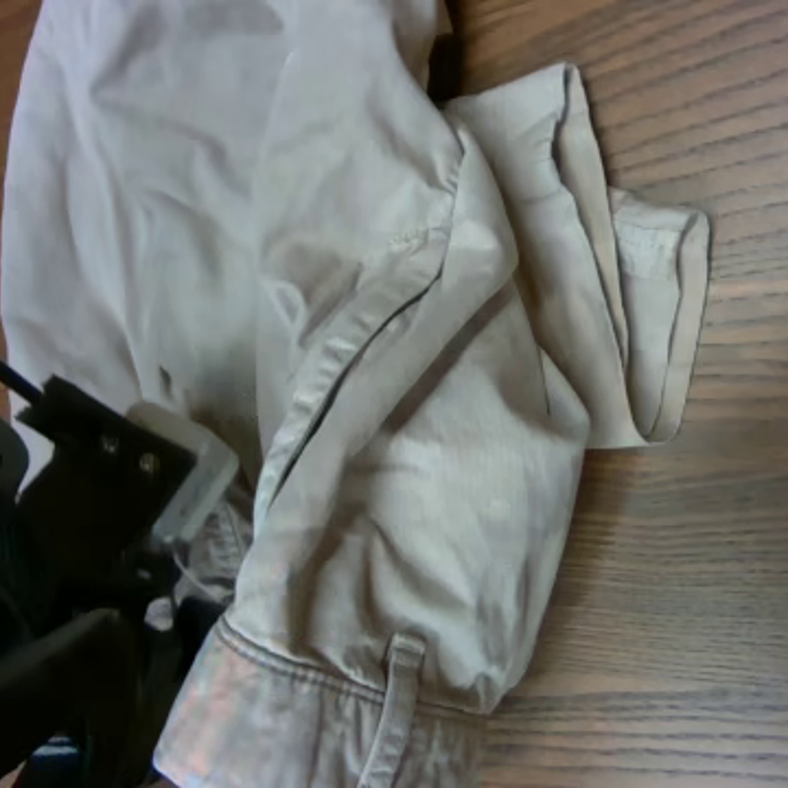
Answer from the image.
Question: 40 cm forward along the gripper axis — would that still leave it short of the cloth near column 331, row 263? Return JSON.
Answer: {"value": false}

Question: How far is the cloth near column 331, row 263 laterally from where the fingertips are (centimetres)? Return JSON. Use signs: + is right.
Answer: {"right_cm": -5.9}

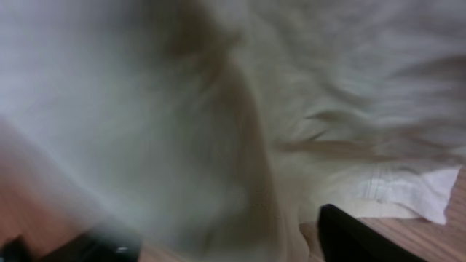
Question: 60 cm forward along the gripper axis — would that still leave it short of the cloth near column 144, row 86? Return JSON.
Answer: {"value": false}

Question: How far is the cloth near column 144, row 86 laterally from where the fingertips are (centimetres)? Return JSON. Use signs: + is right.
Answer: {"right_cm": -15.5}

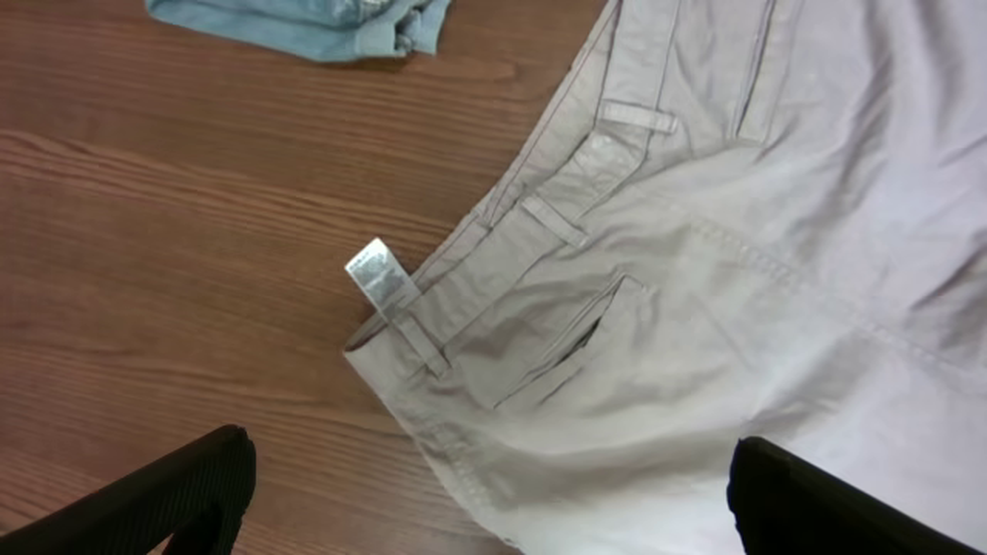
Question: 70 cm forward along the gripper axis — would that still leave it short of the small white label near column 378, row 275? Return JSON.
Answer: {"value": false}

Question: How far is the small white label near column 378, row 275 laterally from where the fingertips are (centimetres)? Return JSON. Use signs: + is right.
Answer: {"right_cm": -9.1}

